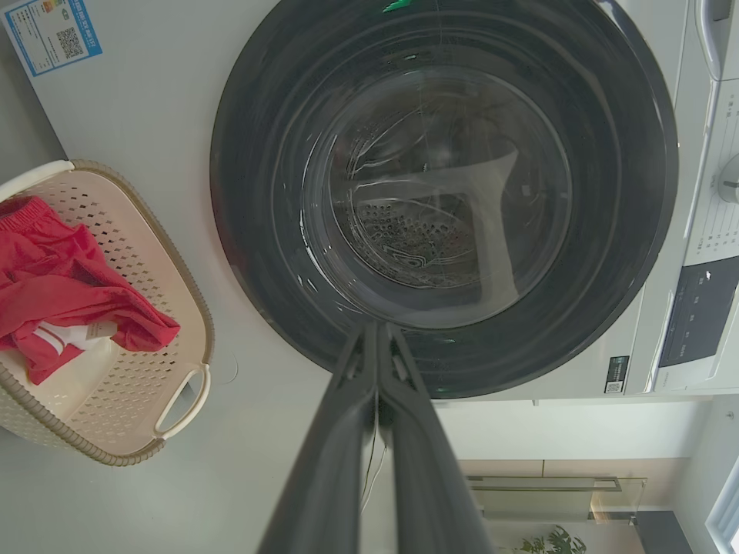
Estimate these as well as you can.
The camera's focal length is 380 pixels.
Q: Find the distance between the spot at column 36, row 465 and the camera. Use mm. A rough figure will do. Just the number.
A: 432
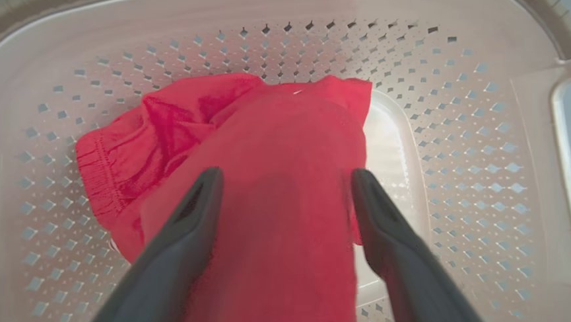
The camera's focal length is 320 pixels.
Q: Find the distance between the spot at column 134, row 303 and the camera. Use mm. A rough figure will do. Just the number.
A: 65
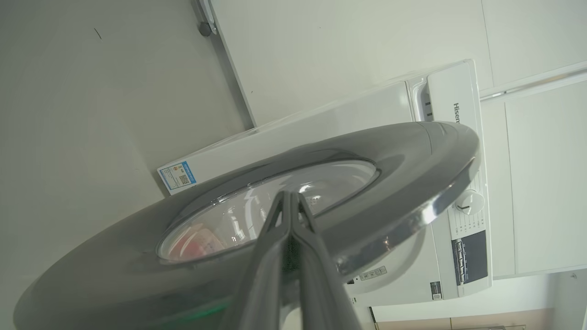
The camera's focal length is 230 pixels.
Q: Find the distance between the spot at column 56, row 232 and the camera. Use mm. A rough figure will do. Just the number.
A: 438
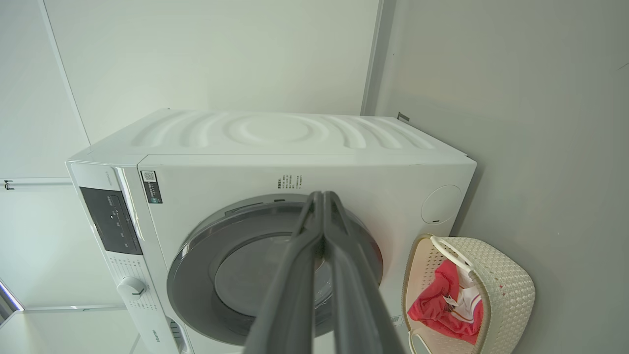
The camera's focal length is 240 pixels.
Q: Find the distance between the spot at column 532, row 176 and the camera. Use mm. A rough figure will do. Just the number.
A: 371
